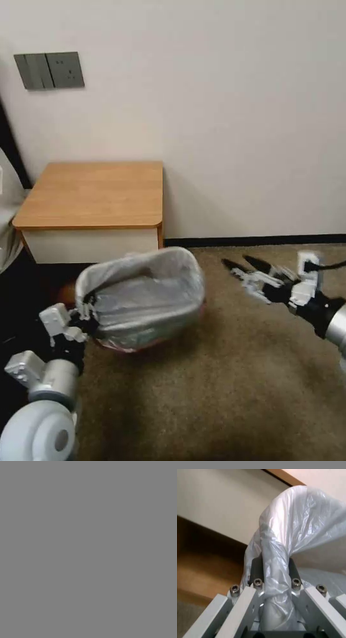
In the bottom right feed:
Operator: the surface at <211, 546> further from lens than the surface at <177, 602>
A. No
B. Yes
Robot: B. Yes
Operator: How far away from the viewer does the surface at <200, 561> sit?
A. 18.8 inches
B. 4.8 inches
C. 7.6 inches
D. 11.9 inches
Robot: A. 18.8 inches
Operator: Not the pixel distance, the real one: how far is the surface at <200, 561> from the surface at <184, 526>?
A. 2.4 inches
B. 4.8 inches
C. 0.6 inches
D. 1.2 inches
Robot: B. 4.8 inches
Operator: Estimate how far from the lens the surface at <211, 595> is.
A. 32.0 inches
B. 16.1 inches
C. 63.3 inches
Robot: B. 16.1 inches
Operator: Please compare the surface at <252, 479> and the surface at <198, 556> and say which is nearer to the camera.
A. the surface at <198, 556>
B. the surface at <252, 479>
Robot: B. the surface at <252, 479>
